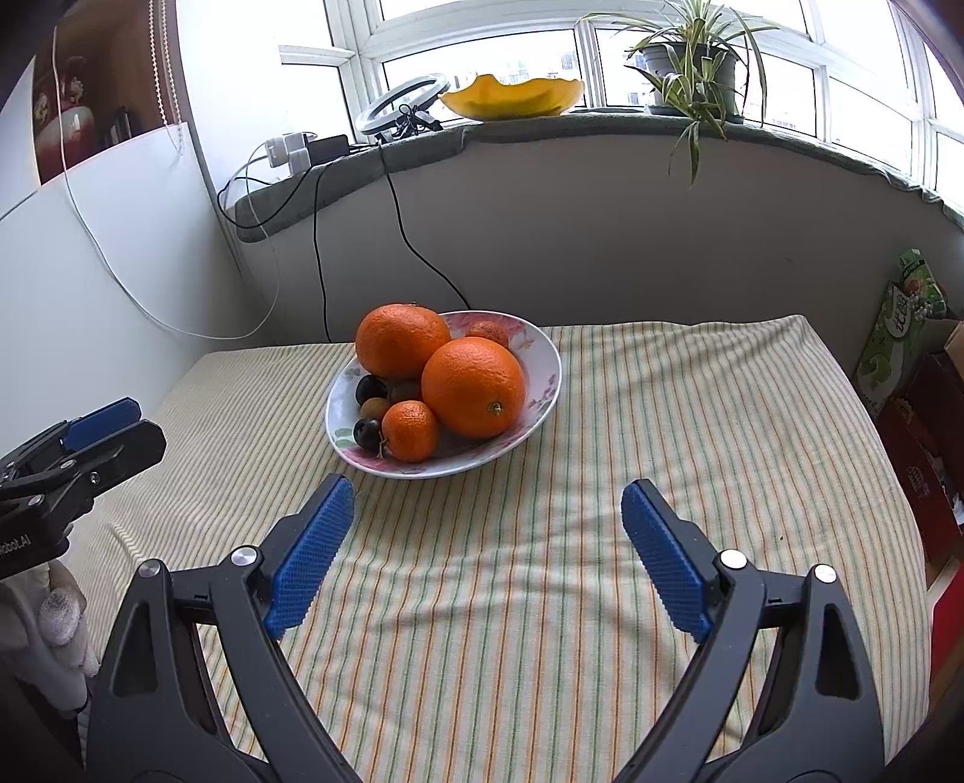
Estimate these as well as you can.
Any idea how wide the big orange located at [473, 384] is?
approx. 58 mm
